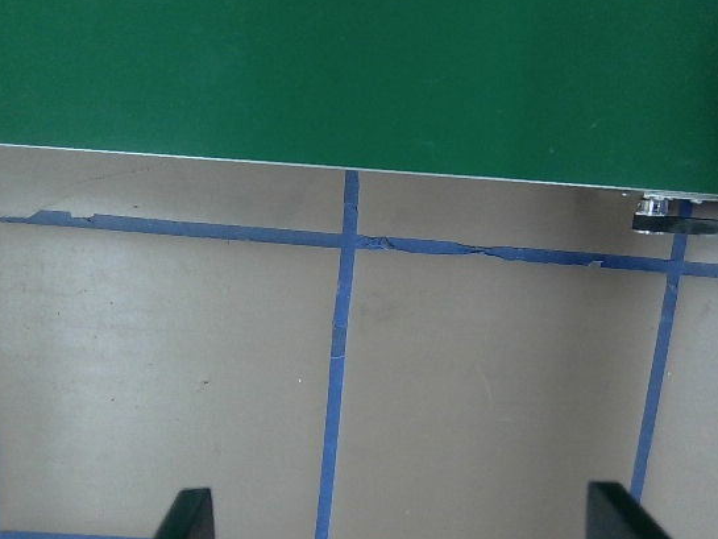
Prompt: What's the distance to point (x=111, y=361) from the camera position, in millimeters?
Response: I'd estimate 436 mm.

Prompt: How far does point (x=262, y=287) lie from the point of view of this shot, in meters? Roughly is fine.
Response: Around 0.43 m.

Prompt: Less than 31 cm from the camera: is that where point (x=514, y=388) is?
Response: No

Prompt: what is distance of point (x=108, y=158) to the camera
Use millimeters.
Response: Approximately 413 mm.

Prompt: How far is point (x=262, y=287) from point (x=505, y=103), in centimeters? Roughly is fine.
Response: Approximately 20 cm.

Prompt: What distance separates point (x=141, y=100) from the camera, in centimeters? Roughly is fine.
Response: 34 cm.

